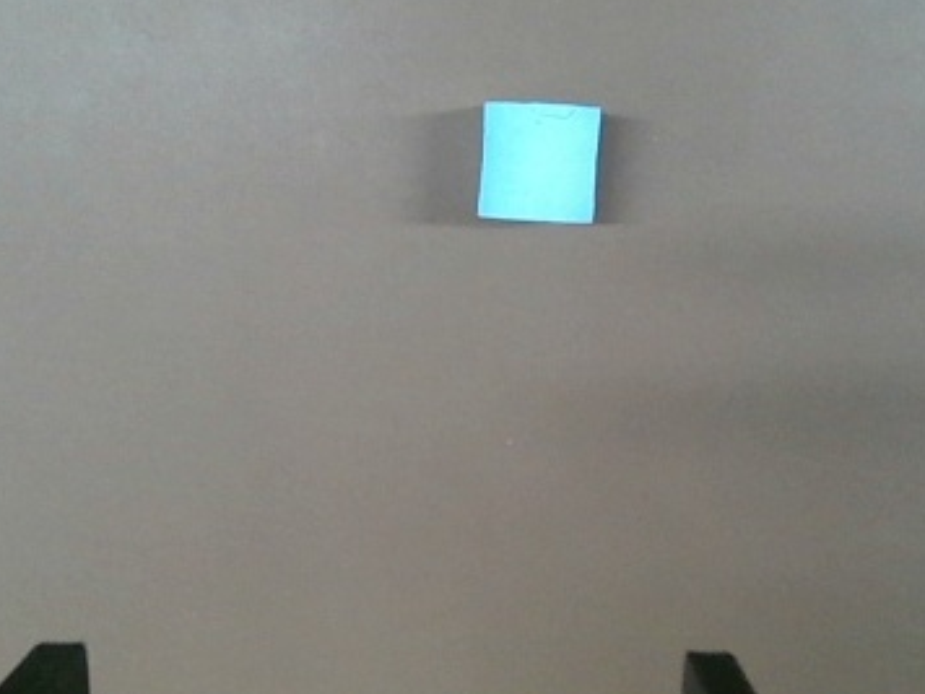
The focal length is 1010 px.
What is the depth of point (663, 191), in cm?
58.2
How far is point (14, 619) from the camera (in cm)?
64.4
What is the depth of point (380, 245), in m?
0.593
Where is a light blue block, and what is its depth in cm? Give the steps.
Pixel: (536, 146)
Edge pixels: (536, 219), (543, 105)
Size in pixels = √((543 - 536)² + (219 - 105)²) = 114 px
True size ≈ 5.8 cm
Depth = focal length × true size / size in pixels = 1010 × 5.8 / 114 = 51.4 cm
